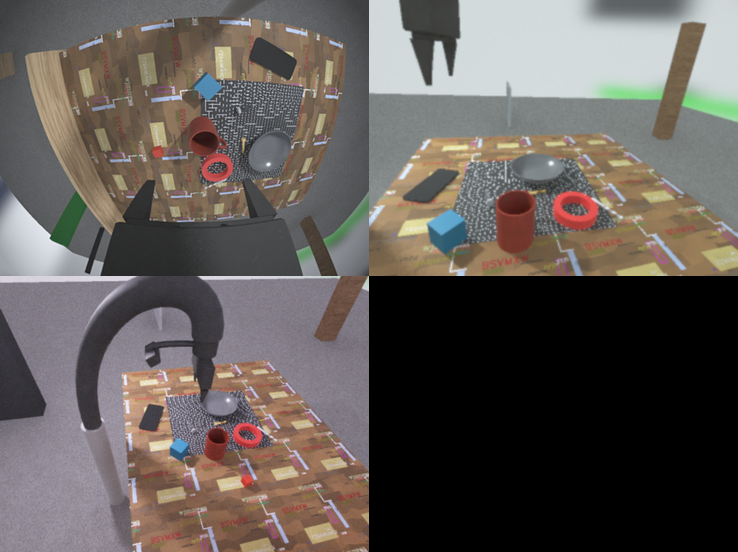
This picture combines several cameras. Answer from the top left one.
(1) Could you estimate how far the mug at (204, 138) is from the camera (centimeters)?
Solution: 48.6
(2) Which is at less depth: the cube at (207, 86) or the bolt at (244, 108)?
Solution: cube
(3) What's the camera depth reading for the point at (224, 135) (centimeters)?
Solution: 48.6
